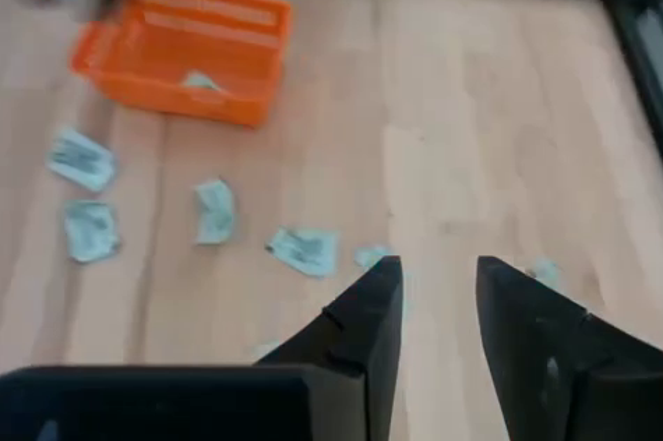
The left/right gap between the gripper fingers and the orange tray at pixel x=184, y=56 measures 0.206 m left.
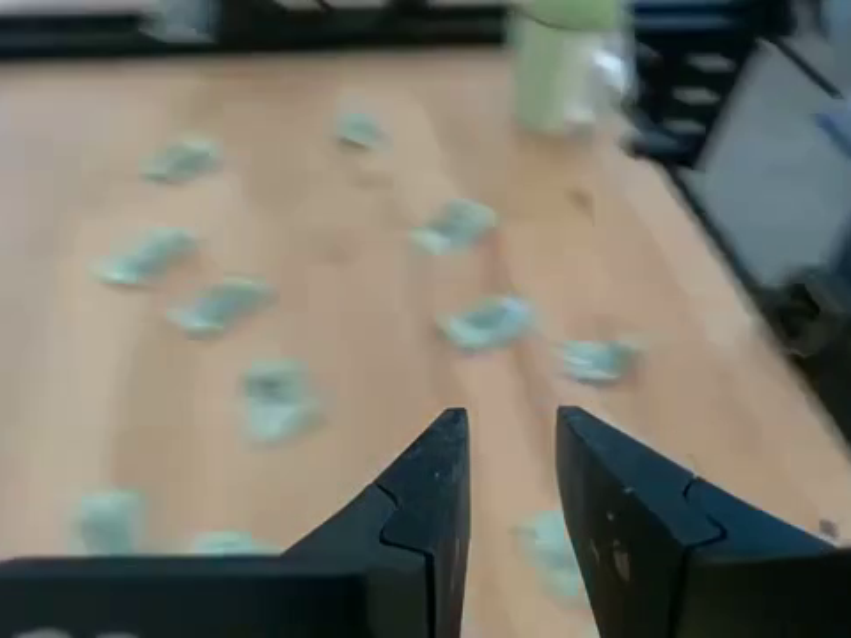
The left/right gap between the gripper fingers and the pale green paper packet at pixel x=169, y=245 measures 0.225 m left.
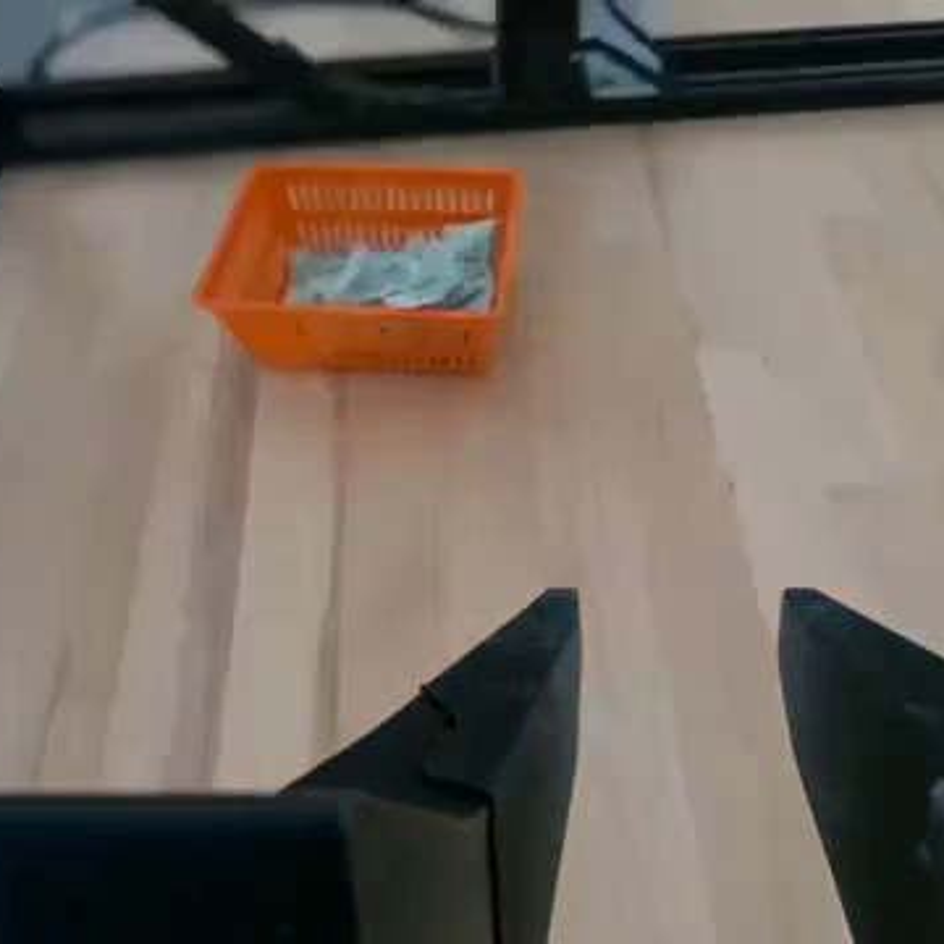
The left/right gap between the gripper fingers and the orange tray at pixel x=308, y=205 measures 0.175 m left.
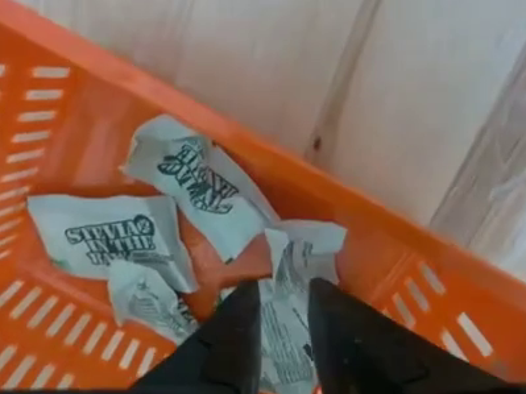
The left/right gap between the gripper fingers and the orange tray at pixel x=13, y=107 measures 0.072 m left.
